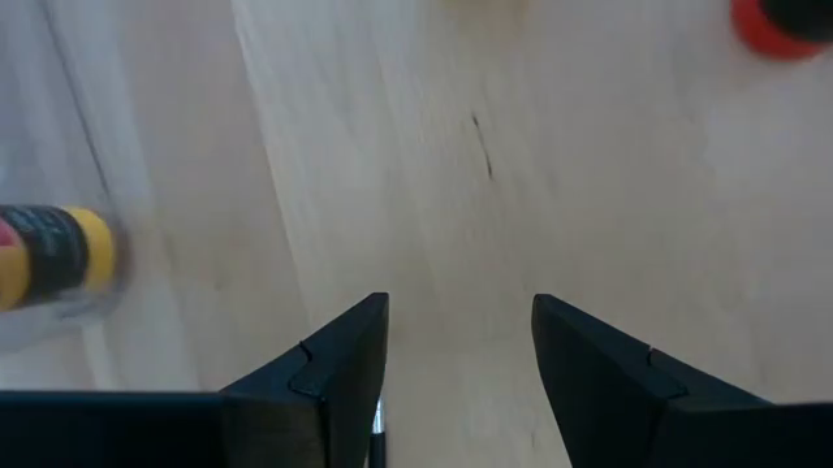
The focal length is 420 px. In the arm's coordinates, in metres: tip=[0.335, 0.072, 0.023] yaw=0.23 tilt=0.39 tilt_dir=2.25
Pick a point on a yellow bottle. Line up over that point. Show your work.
Yellow bottle: at (54, 254)
Where the gripper would land: (467, 295)
Gap right in the image ≈ -0.128 m
Gap up in the image ≈ 0.015 m
Image right, in the arm's axes = (cos(yaw), sin(yaw)) = (cos(0.23), sin(0.23)) = (0.974, 0.228)
Image up, in the arm's axes = (-sin(yaw), cos(yaw)) = (-0.228, 0.974)
Move = gap right × image right + gap up × image up = -0.128 × (0.974, 0.228) + 0.015 × (-0.228, 0.974) = (-0.128, -0.015) m
Target = tip + move = (0.335, 0.072) + (-0.128, -0.015) = (0.207, 0.057) m
Length of the move = √((-0.128)² + (-0.015)²) = 0.129 m
Lined up already (within 0.02 m)? 0.129 ≥ 0.02, so no
